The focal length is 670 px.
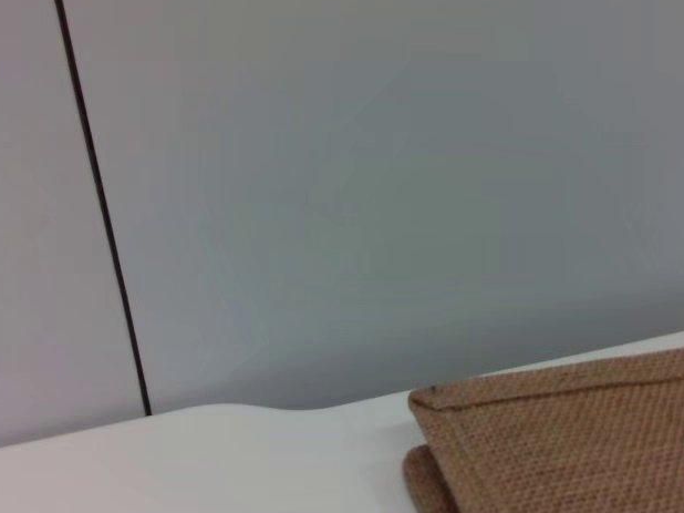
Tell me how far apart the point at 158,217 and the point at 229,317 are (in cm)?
6.3

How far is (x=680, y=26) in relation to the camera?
327mm

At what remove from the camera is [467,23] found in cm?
30.6

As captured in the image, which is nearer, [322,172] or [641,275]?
[322,172]

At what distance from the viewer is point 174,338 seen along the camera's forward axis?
33.7 cm

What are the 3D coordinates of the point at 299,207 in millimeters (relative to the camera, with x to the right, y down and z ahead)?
(-20, -23, 323)

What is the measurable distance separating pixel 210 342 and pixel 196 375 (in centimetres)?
2.0

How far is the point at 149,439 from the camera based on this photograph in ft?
1.067

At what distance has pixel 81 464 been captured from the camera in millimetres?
309

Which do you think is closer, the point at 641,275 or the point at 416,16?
the point at 416,16

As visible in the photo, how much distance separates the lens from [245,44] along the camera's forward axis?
28.9 cm

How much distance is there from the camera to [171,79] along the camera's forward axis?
0.944 ft

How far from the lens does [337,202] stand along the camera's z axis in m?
0.326

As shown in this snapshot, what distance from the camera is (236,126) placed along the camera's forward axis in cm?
30.2

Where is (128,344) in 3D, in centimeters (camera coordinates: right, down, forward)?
(-10.5, 4.3, 33.2)

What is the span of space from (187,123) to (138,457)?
0.154 meters

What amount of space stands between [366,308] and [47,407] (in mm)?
168

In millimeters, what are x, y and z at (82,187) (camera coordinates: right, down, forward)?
(-114, -30, 298)

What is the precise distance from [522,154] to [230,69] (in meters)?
0.149

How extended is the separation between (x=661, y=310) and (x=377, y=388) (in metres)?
0.171

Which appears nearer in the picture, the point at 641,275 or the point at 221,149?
the point at 221,149
